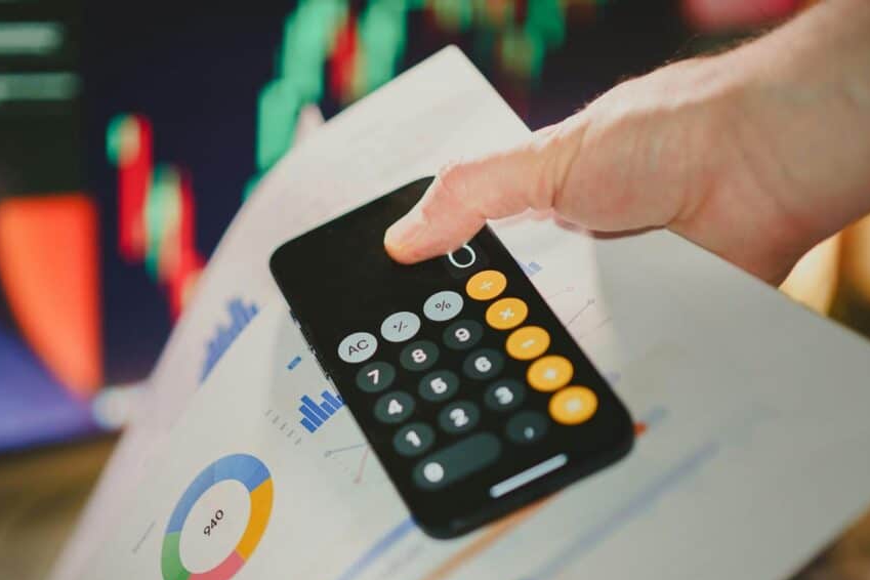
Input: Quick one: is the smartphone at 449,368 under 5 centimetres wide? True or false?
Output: False
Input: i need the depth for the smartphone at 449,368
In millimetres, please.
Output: About 491 millimetres
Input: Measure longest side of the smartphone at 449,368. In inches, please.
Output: About 5.2 inches
